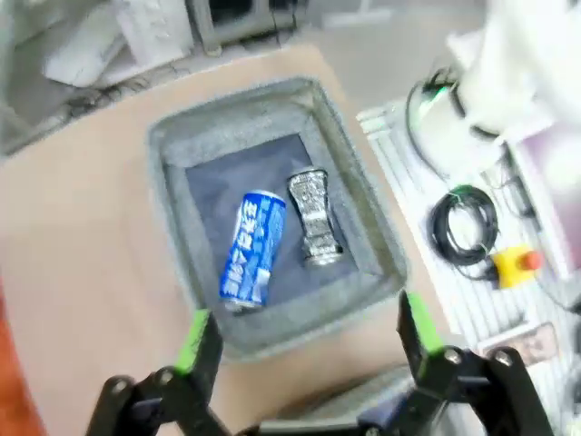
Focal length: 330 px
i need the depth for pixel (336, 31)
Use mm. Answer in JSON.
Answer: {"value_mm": 1569}
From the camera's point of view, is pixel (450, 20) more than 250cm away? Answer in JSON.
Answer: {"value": false}
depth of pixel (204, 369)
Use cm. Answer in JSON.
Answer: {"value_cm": 11.1}
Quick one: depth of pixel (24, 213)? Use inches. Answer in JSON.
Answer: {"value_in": 14.9}
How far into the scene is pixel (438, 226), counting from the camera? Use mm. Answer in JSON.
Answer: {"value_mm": 548}
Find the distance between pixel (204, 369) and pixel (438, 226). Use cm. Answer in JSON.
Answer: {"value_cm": 52.9}
